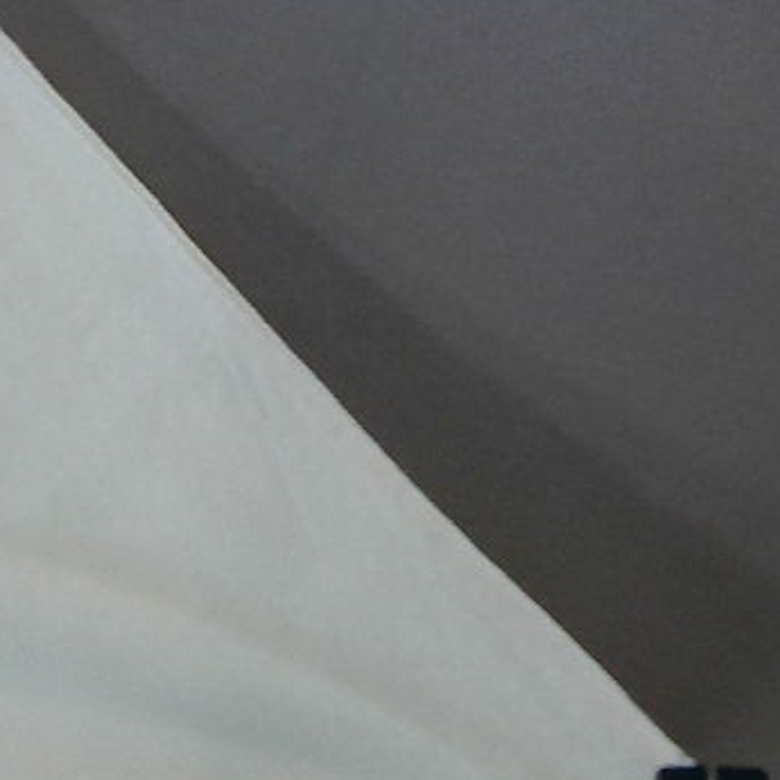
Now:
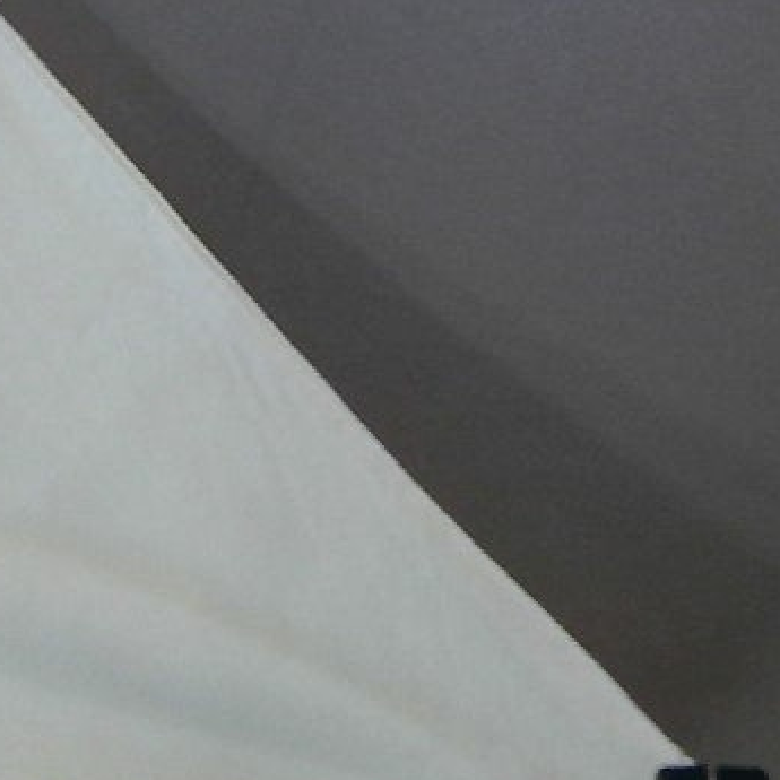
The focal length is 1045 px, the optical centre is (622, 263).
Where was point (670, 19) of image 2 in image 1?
[742, 38]
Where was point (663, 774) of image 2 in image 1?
on the gripper
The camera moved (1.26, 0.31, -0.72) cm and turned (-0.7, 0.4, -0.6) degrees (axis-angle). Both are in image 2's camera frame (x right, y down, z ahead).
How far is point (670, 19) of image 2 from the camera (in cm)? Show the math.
Same point in image 1: (742, 38)
Lens distortion: small
With the camera's turn undone = (742, 38) rotated by (0.7, -0.4, 0.6) degrees = (737, 26)
Disparity in x = 737 − 670 = 67 px
Pixels from centre = 737 − 622 = 115 px
Depth = (focal length × move right − pixels from centre × move ahead) / disparity = (1045 × 1.26 − 115 × (-0.72)) / 67 = (1316.7 − (-82.8)) / 67 = 1399.5 / 67 = 20.9 cm
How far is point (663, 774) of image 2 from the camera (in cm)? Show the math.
Same point in image 1: it moves with the camera, so can't triangulate
Depth by eye ≈ 14.4 cm
